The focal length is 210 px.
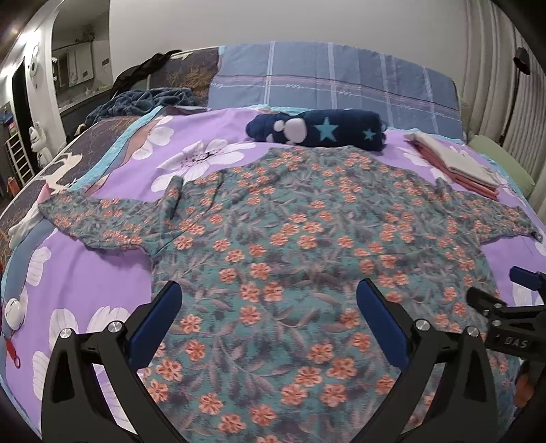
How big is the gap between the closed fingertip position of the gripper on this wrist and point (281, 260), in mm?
79

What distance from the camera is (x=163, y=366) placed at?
0.125 metres

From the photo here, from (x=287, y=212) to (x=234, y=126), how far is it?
1.506ft

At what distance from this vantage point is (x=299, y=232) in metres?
0.238

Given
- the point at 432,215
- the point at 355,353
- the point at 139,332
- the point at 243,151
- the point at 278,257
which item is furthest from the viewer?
the point at 243,151

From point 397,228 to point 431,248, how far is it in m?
0.058

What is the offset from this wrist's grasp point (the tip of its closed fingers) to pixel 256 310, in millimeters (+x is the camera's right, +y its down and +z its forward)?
(-12, 41, 39)

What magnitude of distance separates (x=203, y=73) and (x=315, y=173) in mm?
1023

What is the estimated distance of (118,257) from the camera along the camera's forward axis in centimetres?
22.4

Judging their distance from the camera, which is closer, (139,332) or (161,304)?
(139,332)

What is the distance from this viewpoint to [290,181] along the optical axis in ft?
1.042

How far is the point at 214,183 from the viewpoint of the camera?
31.4 centimetres

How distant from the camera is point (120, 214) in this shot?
30.5cm

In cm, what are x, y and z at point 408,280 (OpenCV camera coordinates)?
(14.8, 6.3, 18.4)

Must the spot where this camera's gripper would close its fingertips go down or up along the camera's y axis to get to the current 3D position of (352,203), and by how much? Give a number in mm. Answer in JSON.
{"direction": "up", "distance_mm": 61}

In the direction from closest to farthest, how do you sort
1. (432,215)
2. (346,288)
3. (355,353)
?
(355,353), (346,288), (432,215)

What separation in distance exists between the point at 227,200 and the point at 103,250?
0.678ft

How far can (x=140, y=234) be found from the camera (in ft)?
0.839

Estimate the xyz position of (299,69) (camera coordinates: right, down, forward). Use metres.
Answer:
(0.138, -0.747, 0.820)

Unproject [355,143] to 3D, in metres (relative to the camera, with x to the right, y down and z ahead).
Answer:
(0.184, -0.170, 0.406)

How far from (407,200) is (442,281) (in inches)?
6.21

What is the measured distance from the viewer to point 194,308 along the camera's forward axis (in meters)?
0.166

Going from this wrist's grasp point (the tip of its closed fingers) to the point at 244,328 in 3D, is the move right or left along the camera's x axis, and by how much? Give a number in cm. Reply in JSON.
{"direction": "left", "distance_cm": 2.1}

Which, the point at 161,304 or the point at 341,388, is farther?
the point at 341,388

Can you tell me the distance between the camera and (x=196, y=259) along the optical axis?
0.209 m

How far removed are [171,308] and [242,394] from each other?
0.091 metres

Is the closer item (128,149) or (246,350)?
(246,350)
